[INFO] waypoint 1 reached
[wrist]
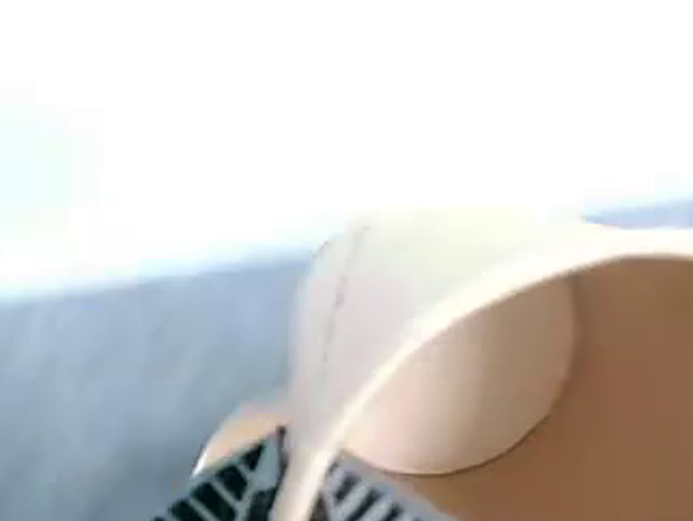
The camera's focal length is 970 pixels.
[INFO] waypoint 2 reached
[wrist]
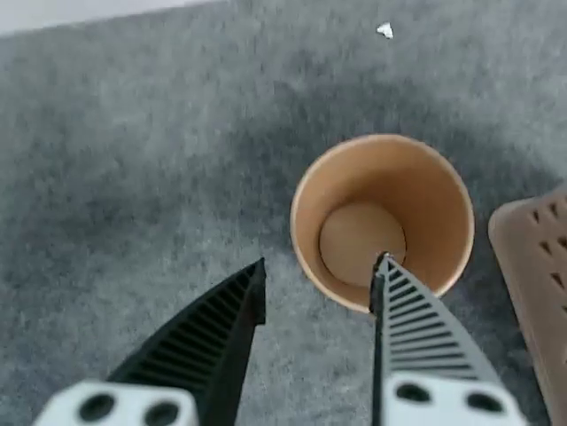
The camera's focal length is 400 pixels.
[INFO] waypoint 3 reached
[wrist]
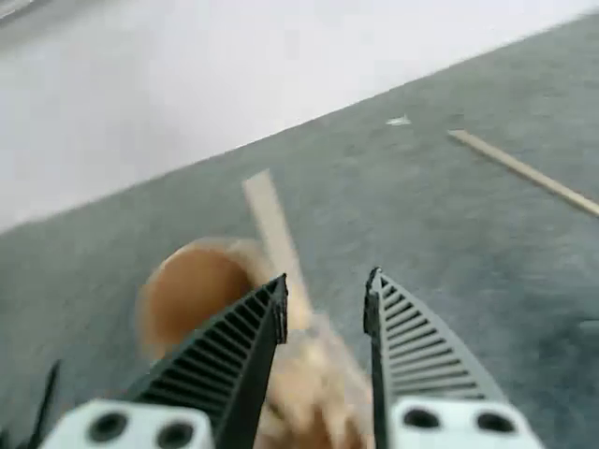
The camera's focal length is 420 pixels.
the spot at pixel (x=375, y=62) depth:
450 millimeters
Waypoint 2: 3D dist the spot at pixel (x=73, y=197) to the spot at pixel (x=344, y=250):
185 millimeters
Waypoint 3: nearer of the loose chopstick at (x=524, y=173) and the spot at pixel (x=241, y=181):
the loose chopstick at (x=524, y=173)
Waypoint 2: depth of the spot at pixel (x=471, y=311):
231 millimeters
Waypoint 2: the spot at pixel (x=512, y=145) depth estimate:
248 millimeters
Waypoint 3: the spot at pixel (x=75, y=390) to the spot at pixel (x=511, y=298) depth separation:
82 millimeters
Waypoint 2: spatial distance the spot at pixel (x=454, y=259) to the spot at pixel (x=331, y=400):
120 millimeters
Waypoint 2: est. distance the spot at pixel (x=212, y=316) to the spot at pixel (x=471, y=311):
180 millimeters
